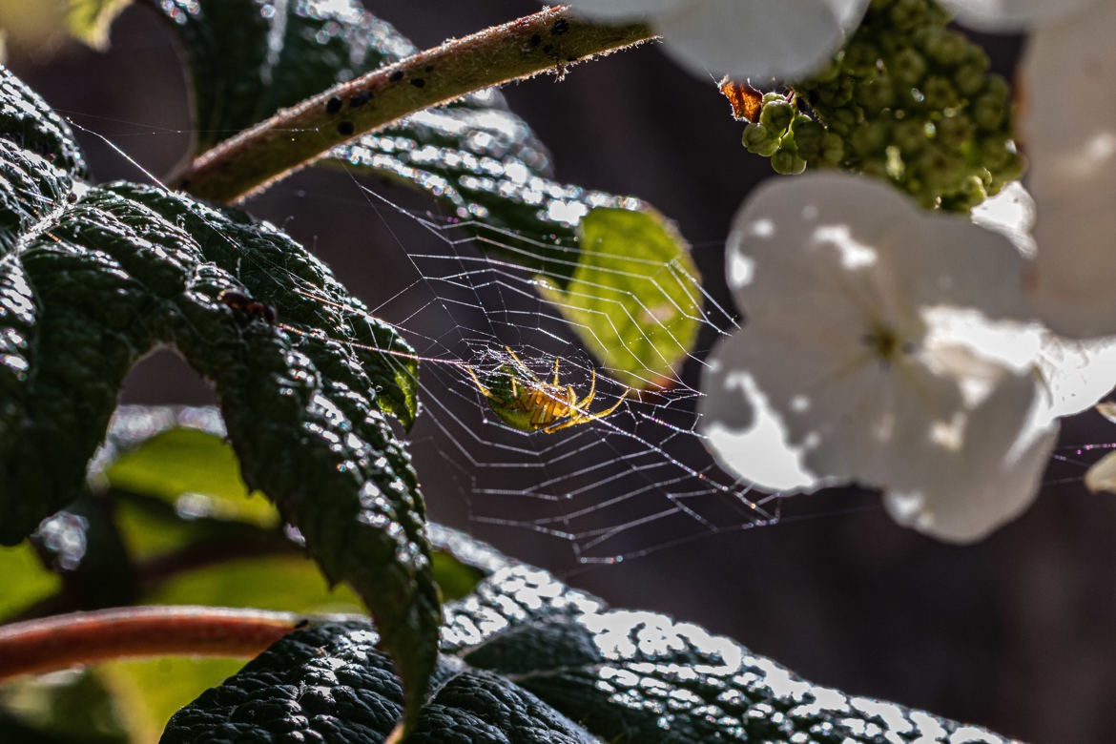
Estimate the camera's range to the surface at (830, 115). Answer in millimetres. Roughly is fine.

125 mm

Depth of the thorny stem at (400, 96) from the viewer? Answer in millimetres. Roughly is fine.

143 mm

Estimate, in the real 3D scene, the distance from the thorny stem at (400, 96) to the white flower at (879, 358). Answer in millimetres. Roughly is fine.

56 mm

